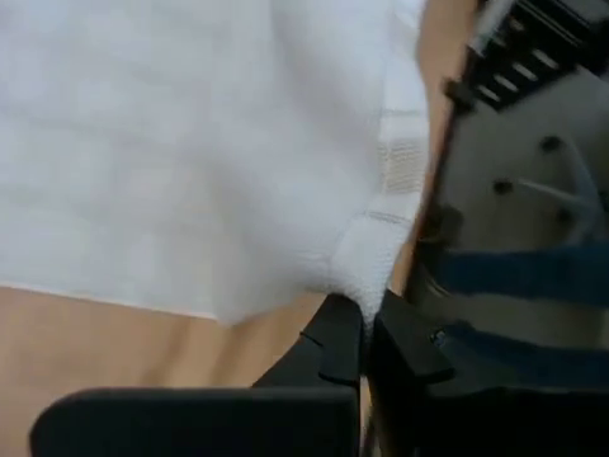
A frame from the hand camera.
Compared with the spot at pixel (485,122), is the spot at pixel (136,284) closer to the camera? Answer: yes
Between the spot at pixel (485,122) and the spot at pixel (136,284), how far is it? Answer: about 175.6 centimetres
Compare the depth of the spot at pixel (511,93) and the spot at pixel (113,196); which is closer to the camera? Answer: the spot at pixel (113,196)
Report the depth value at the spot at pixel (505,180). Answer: about 174.4 centimetres
